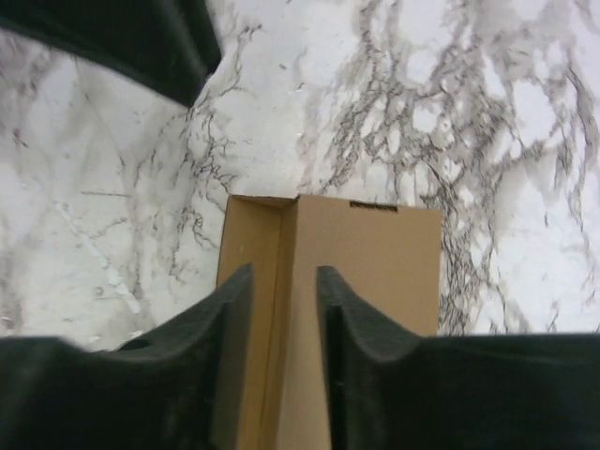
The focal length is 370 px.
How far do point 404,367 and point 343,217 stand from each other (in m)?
0.179

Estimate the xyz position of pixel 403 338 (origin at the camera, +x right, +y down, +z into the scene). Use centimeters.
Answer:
(2.1, 2.3, 7.6)

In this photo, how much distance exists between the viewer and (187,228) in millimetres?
255

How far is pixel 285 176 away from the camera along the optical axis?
269 millimetres

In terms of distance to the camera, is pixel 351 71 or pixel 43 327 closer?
pixel 43 327

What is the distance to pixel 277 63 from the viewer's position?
0.914 feet

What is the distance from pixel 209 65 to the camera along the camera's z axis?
144mm

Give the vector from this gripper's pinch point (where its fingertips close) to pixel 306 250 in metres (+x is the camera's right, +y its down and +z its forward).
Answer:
(0.009, -0.005, 0.061)

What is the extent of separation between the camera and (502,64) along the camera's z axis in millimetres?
307

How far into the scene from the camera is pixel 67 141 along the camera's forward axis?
251 millimetres

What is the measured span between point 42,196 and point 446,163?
29.2cm

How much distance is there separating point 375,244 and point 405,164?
0.096 meters

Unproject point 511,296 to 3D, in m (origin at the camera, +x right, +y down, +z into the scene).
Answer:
(0.162, 0.054, 0.283)

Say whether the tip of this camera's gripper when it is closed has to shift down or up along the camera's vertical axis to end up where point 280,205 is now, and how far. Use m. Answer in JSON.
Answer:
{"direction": "up", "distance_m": 0.032}

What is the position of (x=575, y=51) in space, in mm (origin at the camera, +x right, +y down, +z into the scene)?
(239, -154, 320)

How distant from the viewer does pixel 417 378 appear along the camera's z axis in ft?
0.113

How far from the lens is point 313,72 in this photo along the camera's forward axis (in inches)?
11.09

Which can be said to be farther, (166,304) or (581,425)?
(166,304)

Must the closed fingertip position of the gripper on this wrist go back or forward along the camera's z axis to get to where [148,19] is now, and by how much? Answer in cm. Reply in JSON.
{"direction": "back", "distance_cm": 4.0}

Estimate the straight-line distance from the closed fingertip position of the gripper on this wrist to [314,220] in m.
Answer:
0.069

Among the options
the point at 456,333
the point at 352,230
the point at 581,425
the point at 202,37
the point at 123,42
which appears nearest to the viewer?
the point at 581,425

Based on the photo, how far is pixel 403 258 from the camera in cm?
21.8

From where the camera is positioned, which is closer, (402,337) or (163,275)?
(402,337)

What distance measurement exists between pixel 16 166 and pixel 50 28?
0.580 feet

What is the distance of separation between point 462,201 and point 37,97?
31.7 centimetres

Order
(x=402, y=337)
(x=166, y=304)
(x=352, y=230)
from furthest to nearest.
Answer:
1. (x=166, y=304)
2. (x=352, y=230)
3. (x=402, y=337)

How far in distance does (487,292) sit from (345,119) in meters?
0.171
